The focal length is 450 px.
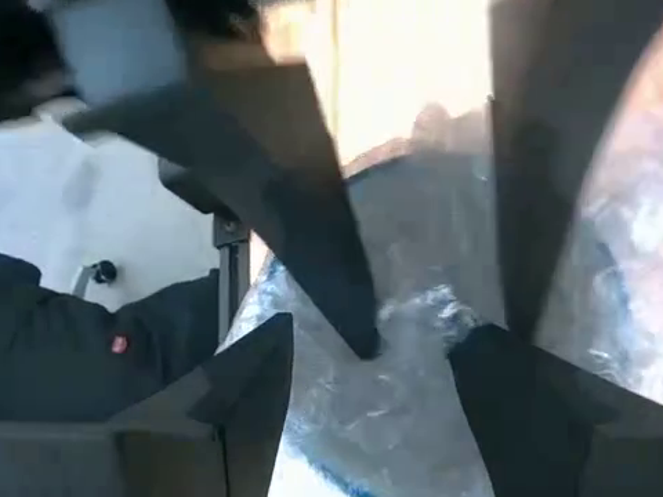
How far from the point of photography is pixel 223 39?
65 millimetres

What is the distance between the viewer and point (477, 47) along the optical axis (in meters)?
0.218

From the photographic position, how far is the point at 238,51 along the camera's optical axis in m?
0.067

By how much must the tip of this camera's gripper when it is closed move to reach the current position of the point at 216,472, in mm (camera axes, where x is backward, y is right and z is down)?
(56, -23, 8)

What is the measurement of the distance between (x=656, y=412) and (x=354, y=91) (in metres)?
0.202

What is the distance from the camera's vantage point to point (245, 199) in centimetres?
7.7

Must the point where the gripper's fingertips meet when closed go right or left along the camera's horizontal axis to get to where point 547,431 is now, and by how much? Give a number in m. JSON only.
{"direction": "right", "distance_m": 0.023}

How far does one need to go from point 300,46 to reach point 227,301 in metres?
0.148

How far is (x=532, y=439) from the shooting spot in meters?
0.072

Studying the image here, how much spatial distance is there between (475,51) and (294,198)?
181 mm

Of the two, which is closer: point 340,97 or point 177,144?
point 177,144

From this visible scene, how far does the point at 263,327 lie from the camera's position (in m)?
0.092

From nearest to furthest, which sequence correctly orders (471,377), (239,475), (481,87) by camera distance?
(239,475) → (471,377) → (481,87)

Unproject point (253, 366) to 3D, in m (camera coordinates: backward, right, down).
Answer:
(-0.073, -0.013, 0.019)

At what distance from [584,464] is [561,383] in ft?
0.041

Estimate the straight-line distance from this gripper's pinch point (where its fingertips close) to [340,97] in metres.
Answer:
0.158

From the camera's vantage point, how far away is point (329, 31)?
249 mm

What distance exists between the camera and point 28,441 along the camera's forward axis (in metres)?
0.034

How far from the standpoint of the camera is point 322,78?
0.789ft

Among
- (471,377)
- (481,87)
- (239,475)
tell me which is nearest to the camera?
(239,475)

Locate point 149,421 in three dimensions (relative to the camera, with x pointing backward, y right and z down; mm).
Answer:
(-55, -23, 22)

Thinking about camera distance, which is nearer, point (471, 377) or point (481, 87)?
point (471, 377)

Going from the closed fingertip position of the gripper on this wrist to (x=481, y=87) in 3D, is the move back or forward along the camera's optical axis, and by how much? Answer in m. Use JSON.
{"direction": "forward", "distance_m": 0.101}

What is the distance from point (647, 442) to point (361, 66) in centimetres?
21.9

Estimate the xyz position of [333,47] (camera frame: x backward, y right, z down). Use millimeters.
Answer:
(-244, 1, -110)
